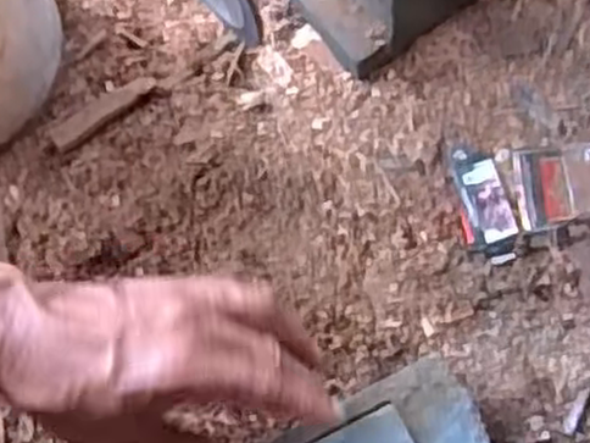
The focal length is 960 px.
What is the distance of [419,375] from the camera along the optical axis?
543mm

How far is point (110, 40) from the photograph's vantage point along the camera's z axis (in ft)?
2.08

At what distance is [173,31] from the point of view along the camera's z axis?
630 millimetres

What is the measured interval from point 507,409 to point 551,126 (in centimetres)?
18.0

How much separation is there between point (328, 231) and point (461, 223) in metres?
0.08

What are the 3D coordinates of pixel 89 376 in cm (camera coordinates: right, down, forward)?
(-9.0, 6.9, 42.2)

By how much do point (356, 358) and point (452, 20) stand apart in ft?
0.74

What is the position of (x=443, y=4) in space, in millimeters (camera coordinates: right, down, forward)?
(95, -137, 617)

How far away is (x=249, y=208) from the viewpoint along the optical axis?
603mm

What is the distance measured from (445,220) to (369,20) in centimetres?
13.4

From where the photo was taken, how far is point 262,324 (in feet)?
1.55

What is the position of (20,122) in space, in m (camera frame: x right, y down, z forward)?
(-0.169, -0.060, 0.606)

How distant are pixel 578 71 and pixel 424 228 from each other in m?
0.14

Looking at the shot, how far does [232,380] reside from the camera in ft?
1.43

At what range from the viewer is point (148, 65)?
0.63 metres

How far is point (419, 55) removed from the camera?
0.62 meters

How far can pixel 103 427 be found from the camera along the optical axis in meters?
0.46
